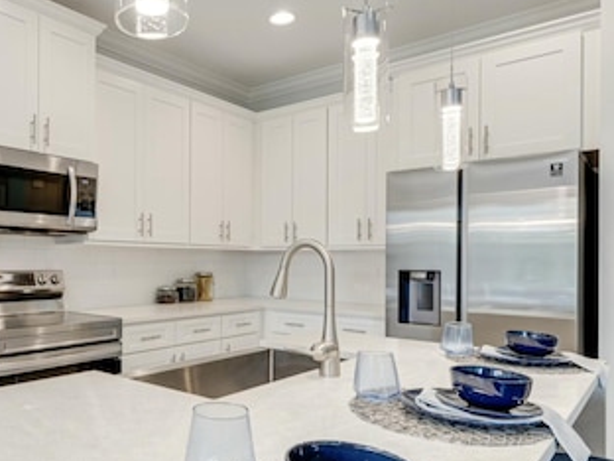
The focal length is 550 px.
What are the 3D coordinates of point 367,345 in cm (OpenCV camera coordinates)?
(22, 48, 235)

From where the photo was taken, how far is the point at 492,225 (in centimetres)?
314

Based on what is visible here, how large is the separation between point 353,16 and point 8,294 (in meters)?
2.34

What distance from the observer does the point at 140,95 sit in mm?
3547

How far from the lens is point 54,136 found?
9.14 ft

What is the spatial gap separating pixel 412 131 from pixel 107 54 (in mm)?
2100

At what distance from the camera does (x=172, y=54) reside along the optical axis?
13.4 feet

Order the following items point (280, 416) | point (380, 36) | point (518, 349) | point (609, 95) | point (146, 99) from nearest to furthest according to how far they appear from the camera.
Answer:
point (280, 416) → point (380, 36) → point (518, 349) → point (609, 95) → point (146, 99)

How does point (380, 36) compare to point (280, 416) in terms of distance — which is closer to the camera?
point (280, 416)

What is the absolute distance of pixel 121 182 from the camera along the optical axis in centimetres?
337

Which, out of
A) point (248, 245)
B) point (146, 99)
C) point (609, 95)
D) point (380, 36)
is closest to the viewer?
point (380, 36)

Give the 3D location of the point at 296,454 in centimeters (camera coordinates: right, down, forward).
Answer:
(-2, 30, 74)

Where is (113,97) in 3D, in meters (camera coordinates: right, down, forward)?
(-1.23, -0.84, 3.34)

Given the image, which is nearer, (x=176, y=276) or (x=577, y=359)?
(x=577, y=359)

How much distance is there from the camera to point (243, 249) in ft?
14.5

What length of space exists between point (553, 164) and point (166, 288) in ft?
8.48

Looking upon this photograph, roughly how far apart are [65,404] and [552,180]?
2.56 m

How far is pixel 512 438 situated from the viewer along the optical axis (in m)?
1.21

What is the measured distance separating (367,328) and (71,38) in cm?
258

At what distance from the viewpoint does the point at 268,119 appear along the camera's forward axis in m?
4.53

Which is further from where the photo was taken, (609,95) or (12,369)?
(609,95)

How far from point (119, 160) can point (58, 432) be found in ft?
8.58

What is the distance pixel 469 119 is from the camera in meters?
3.54
